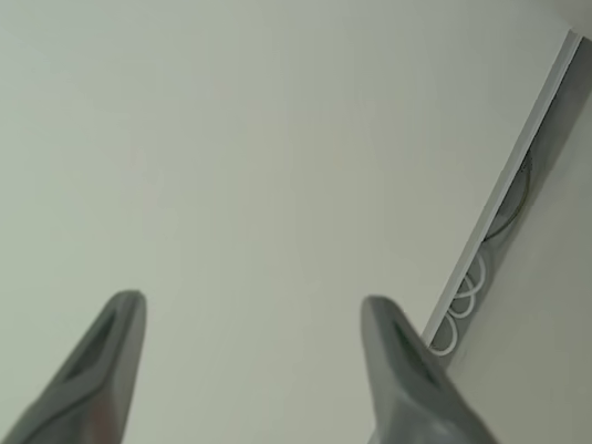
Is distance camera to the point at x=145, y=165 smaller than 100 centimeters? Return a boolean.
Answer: true
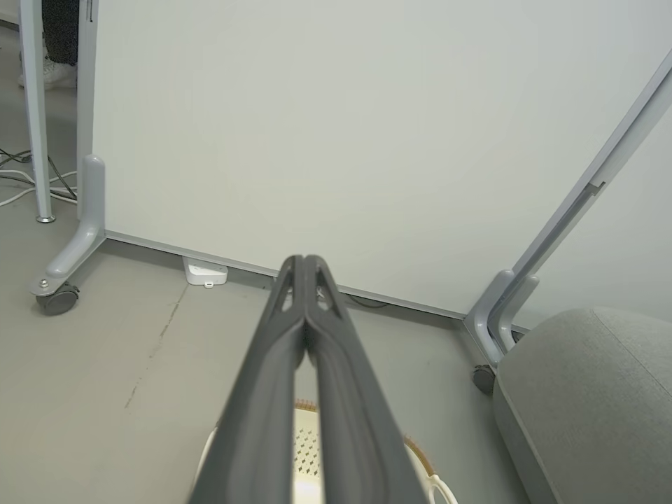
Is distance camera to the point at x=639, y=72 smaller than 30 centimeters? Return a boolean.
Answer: false
